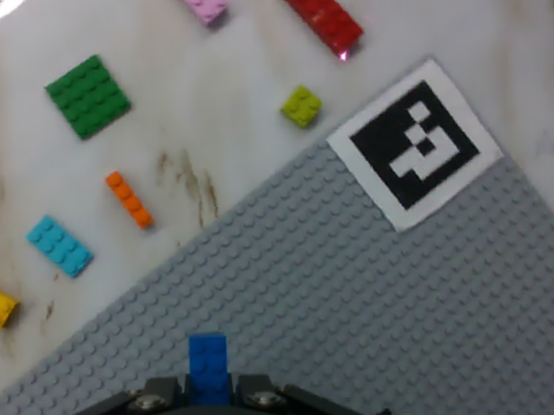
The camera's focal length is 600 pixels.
If y increases upward from the bottom of the image, is the y of the green brick near column 85, row 93 minus the y of the small blue brick near column 63, row 250 negative or positive? positive
If you crop this photo from the bottom edge upward, is the small blue brick near column 63, row 250 the last of the two to be cut away, compared with the green brick near column 85, row 93? no
